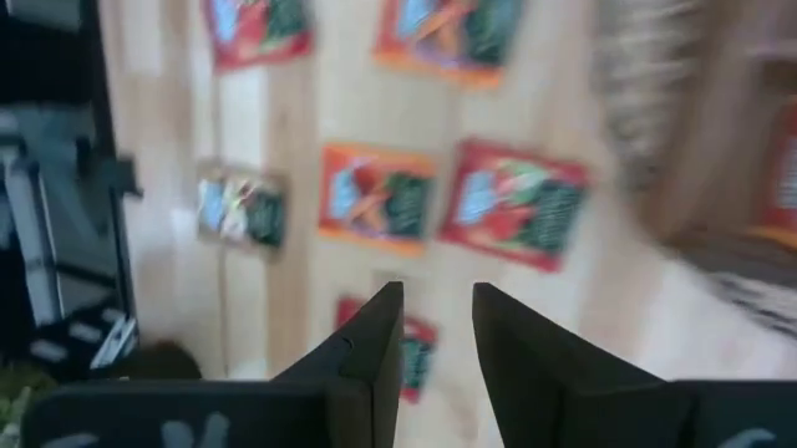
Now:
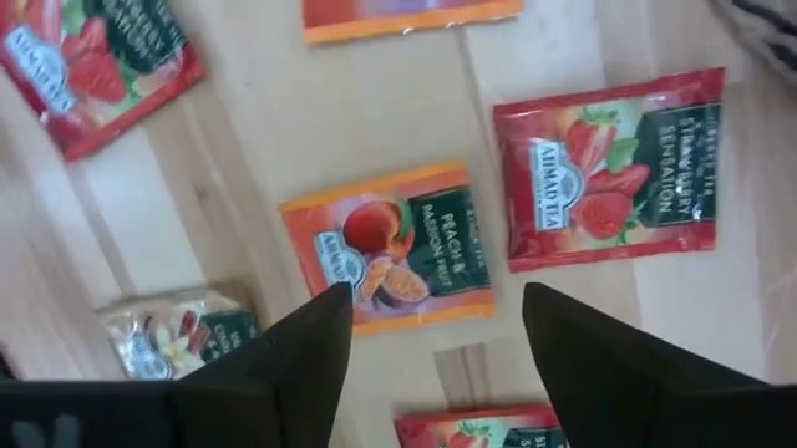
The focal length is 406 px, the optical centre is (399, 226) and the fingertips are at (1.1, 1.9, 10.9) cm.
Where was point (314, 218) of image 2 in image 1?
[340, 160]
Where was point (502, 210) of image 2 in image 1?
[444, 199]
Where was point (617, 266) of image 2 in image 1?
[498, 261]
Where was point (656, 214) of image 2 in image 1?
[531, 240]
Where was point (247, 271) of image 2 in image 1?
[288, 174]
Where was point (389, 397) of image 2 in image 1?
[336, 283]
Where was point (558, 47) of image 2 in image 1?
[511, 115]
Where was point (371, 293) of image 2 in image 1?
[354, 216]
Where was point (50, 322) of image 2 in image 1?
[167, 155]
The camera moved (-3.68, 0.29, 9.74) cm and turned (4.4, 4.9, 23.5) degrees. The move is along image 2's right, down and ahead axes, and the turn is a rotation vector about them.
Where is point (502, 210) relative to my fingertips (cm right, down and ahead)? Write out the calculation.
In image 1: (444, 199)
Lens distortion: small
With the camera's turn undone = (444, 199) rotated by (-4.4, -4.9, -23.5) degrees = (402, 221)
Parallax in x = 402 - 502 = -100 px
Pixels from centre = 402 - 399 = 3 px
Depth = (focal length * move right - pixels from centre * move ahead) / parallax = (406 * (-3.68) - 3 * 9.74) / (-100) = (-1494.08 - 29.22) / (-100) = -1523.3 / (-100) = 15.2 cm
Right of the camera = (x - centre x) * depth / focal length = (502 - 399) * 15.2 / 406 = 3.9 cm
Down from the camera = (y - centre y) * depth / focal length = (210 - 226) * 15.2 / 406 = -0.6 cm
From the fingertips = (right, down, depth) - fingertips = (3.9, -0.6, 15.2) - (1.1, 1.9, 10.9) = (2.8, -2.5, 4.3) cm
Between the fingers? no
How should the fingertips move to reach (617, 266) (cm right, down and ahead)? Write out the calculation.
In image 1: (498, 261)
Lens distortion: small
With the camera's turn undone = (498, 261) rotated by (-4.4, -4.9, -23.5) degrees = (475, 256)
Parallax in x = 475 - 617 = -142 px
Pixels from centre = 475 - 399 = 76 px
Depth = (focal length * move right - pixels from centre * move ahead) / parallax = (406 * (-3.68) - 76 * 9.74) / (-142) = (-1494.08 - 740.24) / (-142) = -2234.32 / (-142) = 15.7 cm
Right of the camera = (x - centre x) * depth / focal length = (617 - 399) * 15.7 / 406 = 8.4 cm
Down from the camera = (y - centre y) * depth / focal length = (266 - 226) * 15.7 / 406 = 1.5 cm
From the fingertips = (right, down, depth) - fingertips = (8.4, 1.5, 15.7) - (1.1, 1.9, 10.9) = (7.3, -0.4, 4.8) cm
Between the fingers? no
